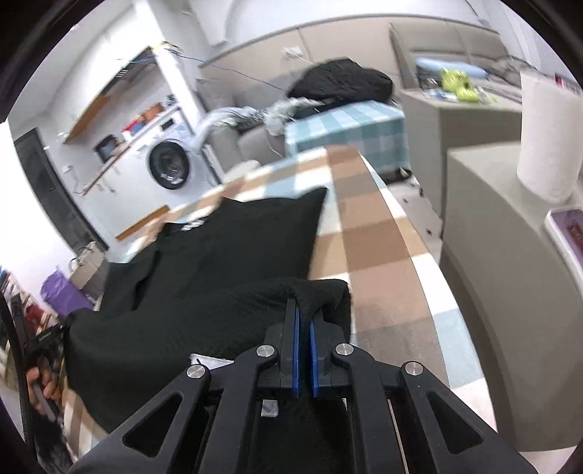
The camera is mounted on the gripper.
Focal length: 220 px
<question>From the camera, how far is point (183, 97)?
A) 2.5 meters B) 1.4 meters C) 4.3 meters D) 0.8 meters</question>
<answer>B</answer>
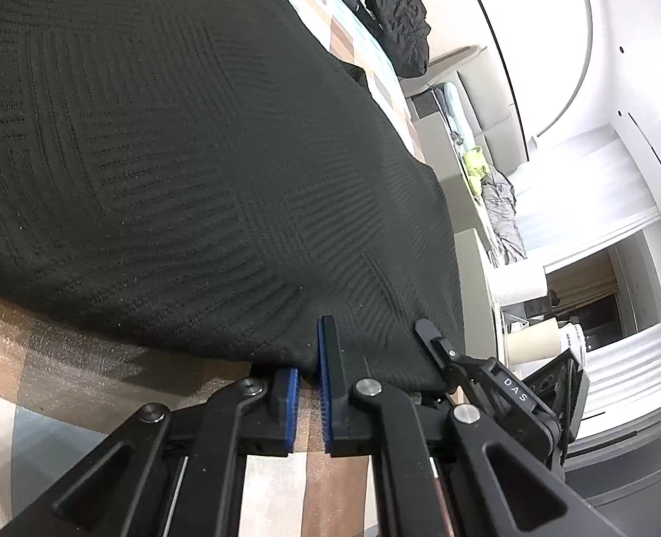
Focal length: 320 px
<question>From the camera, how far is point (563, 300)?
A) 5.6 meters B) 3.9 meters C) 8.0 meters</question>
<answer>B</answer>
